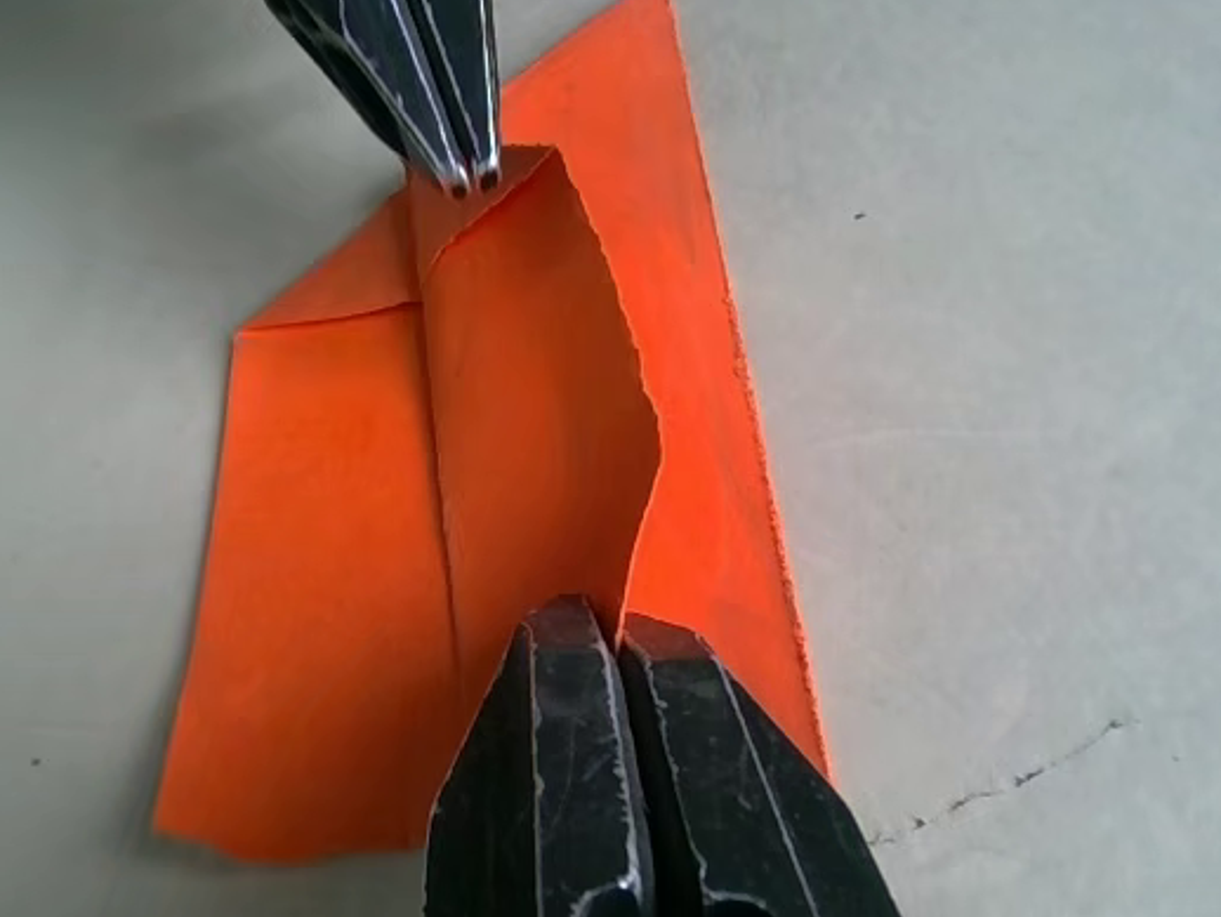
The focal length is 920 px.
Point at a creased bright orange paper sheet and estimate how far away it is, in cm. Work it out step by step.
Pixel: (489, 416)
Opposite edges: (220, 473), (745, 371)
Apparent size = √((745 - 220)² + (473 - 371)²) = 535 px
Real size ≈ 7.2 cm
Depth = focal length × real size / apparent size = 920 × 7.2 / 535 = 12.4 cm
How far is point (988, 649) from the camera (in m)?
0.095
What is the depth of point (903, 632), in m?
0.097
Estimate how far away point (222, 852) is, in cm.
10.1
